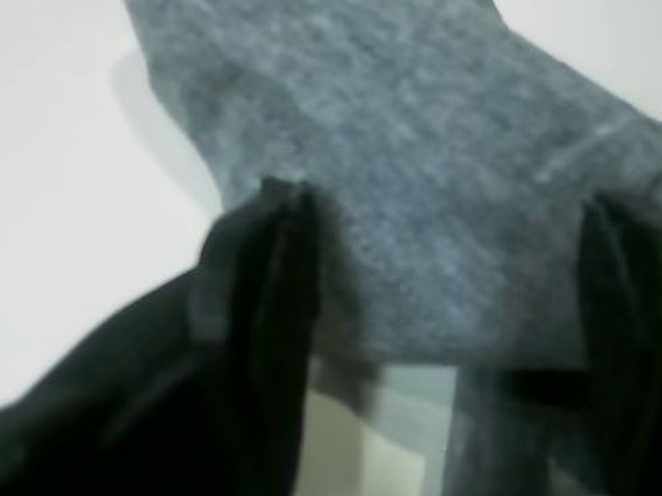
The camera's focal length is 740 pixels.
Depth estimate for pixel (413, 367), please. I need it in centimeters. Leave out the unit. 13.3
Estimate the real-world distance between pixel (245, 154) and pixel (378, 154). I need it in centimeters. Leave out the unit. 2.2
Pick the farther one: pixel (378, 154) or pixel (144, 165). pixel (144, 165)
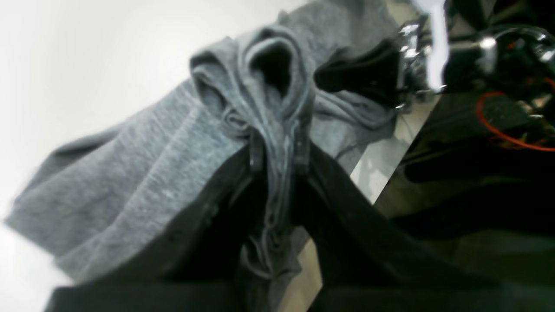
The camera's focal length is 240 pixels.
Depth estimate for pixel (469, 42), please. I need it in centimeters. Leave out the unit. 23.3
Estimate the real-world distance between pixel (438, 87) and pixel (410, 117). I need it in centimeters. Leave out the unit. 13.7
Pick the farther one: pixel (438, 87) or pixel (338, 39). pixel (338, 39)
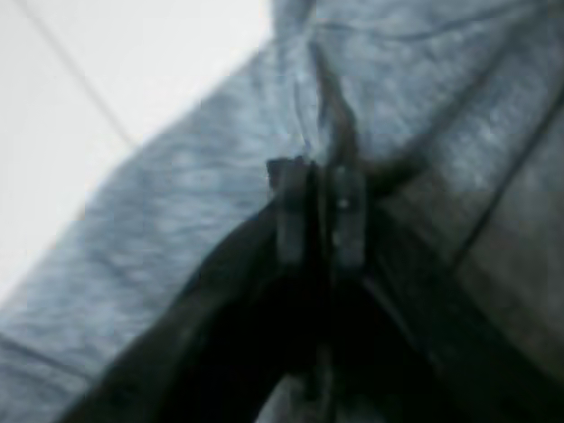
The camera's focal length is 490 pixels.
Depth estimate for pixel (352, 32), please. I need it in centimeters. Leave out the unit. 11.5
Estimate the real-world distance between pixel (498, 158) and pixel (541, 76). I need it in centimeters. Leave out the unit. 1.9
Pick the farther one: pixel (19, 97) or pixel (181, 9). pixel (19, 97)
